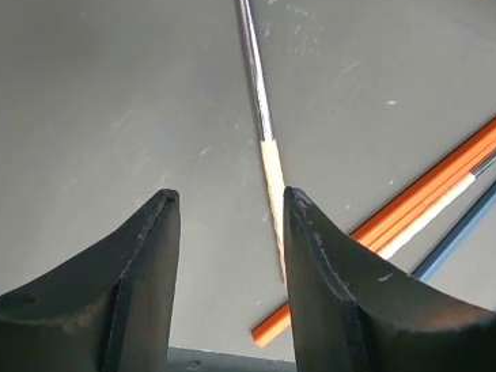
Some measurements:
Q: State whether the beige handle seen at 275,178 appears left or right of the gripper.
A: right
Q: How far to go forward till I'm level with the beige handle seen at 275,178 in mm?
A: approximately 48 mm
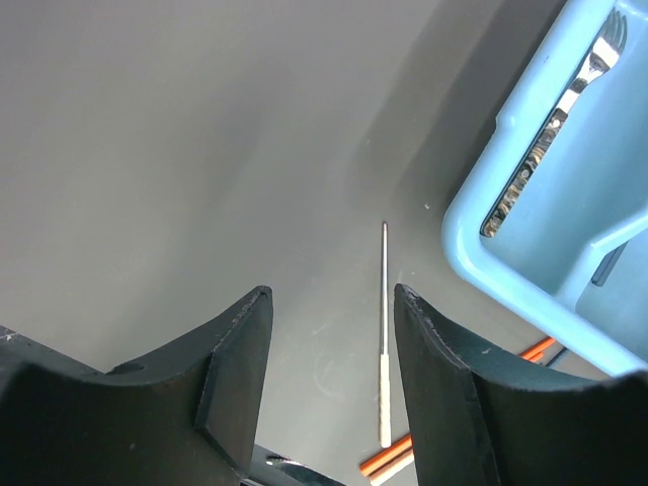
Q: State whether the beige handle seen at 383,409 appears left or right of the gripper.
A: right
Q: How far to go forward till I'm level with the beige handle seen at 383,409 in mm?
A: approximately 23 mm
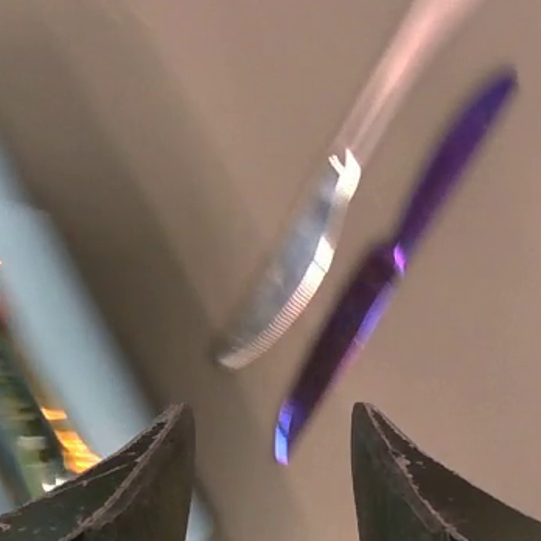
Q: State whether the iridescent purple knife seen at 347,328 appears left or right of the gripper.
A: right
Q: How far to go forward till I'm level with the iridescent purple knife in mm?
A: approximately 107 mm
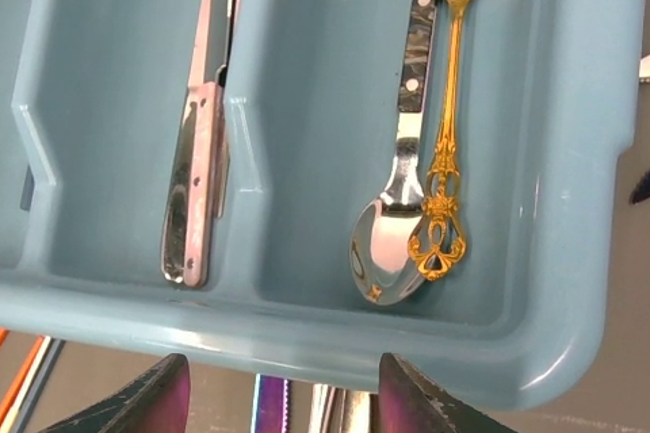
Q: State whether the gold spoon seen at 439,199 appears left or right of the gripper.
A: right
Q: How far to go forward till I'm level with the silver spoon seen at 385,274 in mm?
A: approximately 80 mm
